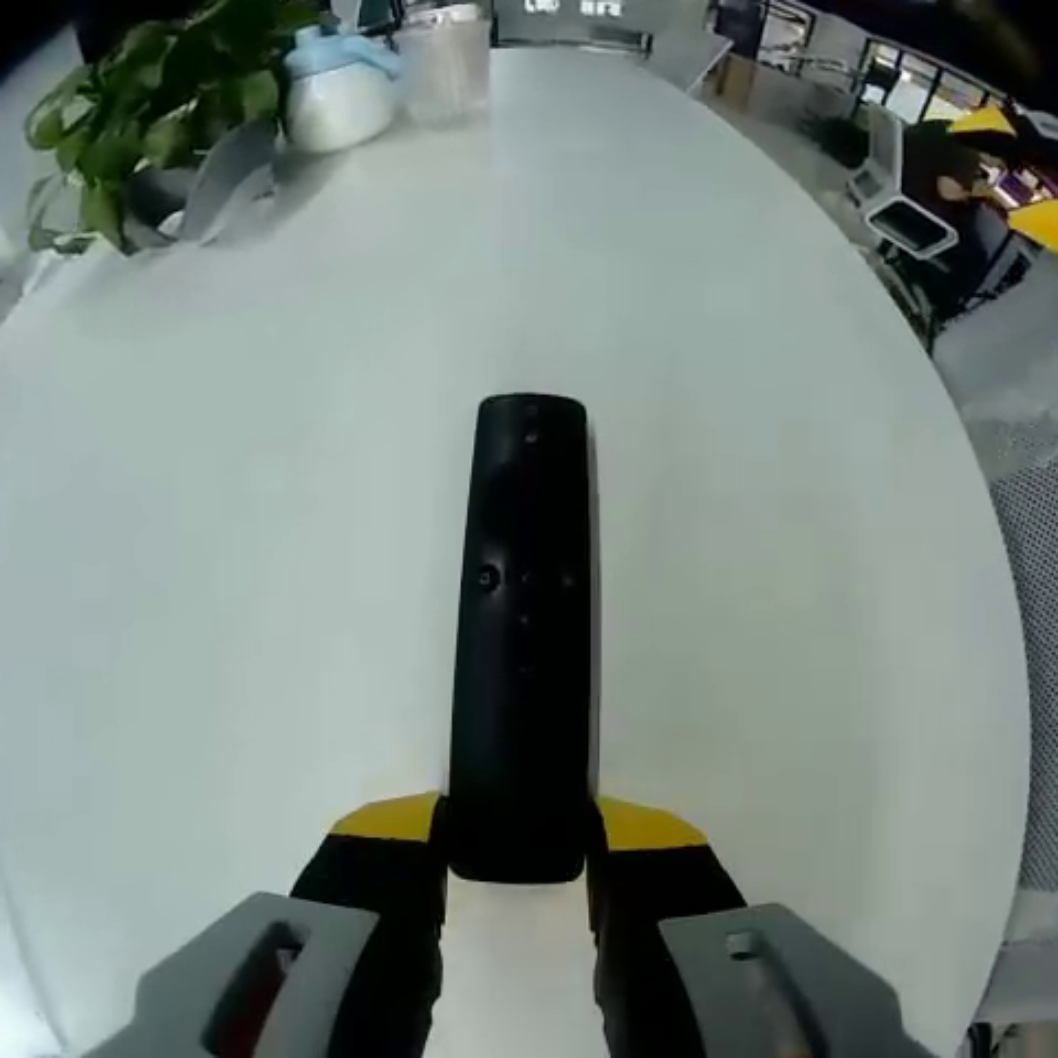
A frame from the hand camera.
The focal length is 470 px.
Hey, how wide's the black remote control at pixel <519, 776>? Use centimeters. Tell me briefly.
The black remote control at pixel <519, 776> is approximately 4 centimeters in width.

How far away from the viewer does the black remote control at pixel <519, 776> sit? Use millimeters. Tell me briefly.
The distance between the lens and the black remote control at pixel <519, 776> is 109 millimeters.

